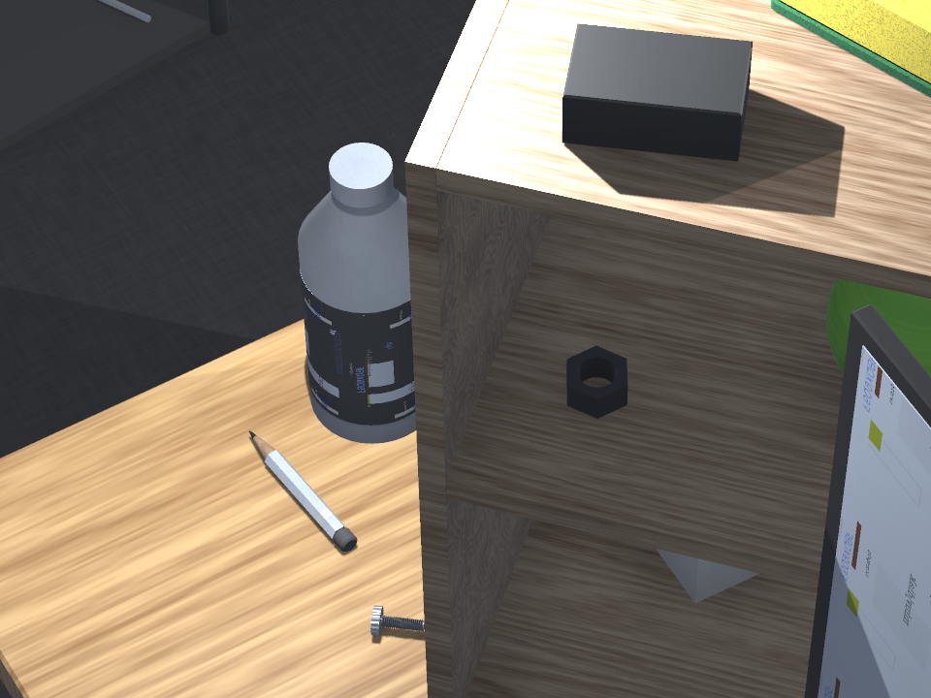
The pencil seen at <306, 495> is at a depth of 1.57 meters.
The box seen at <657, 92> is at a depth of 1.17 meters.
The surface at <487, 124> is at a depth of 1.20 meters.
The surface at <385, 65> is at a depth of 2.82 meters.
